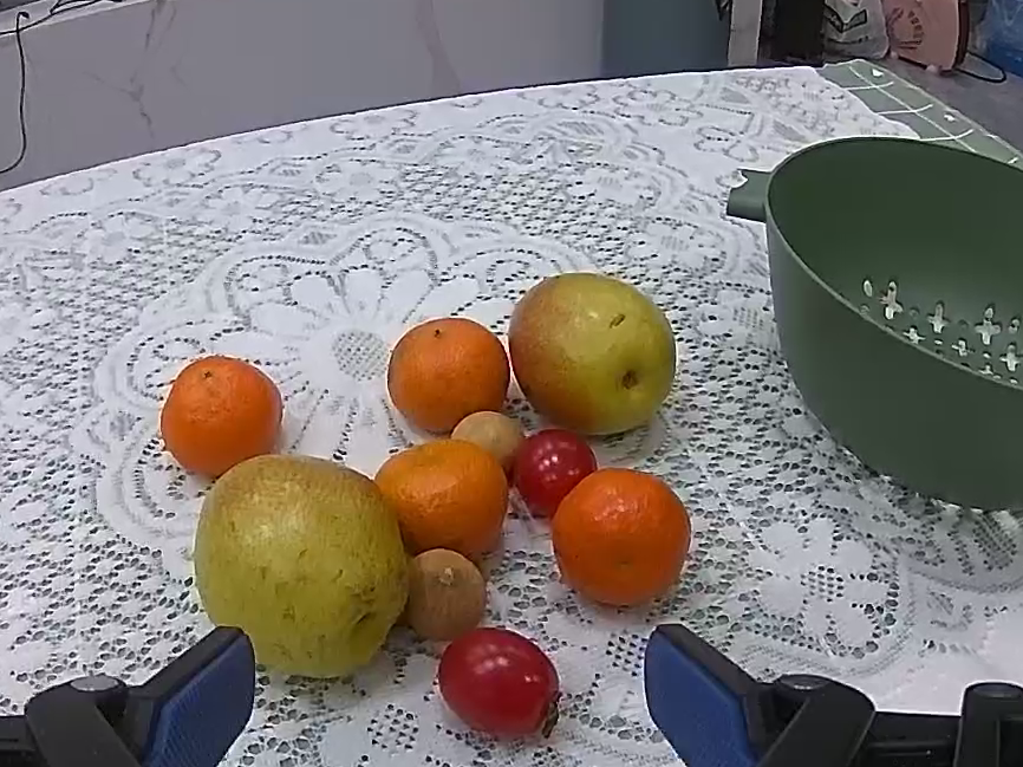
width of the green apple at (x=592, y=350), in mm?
61 mm
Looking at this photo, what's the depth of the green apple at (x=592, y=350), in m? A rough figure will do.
0.31 m
